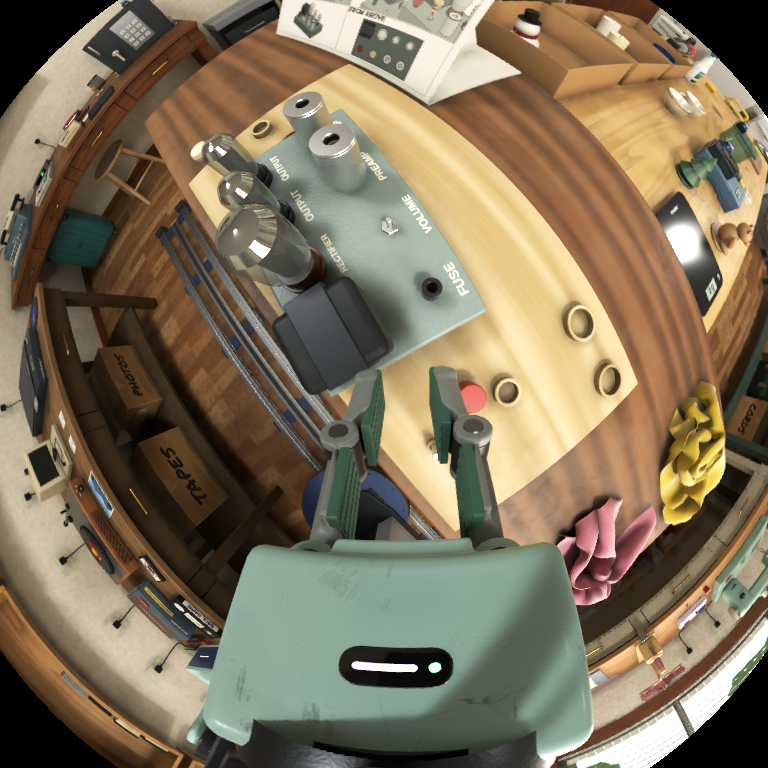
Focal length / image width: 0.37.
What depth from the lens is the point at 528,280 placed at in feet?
0.797

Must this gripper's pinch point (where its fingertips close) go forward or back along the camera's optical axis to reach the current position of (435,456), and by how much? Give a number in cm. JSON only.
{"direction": "forward", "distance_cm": 11.0}

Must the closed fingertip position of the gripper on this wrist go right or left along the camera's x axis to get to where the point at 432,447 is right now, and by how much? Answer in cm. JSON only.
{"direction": "right", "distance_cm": 3.6}

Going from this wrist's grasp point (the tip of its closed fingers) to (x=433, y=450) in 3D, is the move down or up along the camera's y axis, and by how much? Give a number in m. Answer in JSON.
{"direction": "down", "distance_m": 0.052}

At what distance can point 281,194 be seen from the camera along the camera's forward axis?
0.209 metres

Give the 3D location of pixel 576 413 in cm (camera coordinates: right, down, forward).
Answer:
(21.1, 3.2, 25.8)

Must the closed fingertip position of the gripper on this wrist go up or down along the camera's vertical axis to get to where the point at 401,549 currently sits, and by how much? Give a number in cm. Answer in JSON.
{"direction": "down", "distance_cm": 2.7}

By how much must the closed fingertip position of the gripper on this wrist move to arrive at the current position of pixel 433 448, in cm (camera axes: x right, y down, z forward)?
(3.6, 5.1, 12.4)

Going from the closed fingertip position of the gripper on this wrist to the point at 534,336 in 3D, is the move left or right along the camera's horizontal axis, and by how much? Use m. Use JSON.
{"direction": "right", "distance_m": 0.139}

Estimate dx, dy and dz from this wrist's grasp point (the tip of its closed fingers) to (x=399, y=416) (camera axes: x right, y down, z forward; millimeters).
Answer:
(4, 22, 141)

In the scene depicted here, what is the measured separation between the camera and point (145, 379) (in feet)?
3.421

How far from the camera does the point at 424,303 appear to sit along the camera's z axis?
0.214 meters

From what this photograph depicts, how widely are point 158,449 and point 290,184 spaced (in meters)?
1.220

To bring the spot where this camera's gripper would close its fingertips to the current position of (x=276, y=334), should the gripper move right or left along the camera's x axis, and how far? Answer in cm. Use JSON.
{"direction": "left", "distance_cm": 8.0}

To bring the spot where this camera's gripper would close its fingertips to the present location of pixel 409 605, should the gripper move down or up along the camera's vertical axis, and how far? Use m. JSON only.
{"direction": "down", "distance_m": 0.030}

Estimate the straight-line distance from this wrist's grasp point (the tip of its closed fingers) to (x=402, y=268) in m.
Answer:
0.127

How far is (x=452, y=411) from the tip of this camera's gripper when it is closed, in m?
0.031

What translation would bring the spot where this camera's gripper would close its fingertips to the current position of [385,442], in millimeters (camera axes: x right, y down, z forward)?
(-9, 49, 146)

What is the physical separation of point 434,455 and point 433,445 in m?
0.021
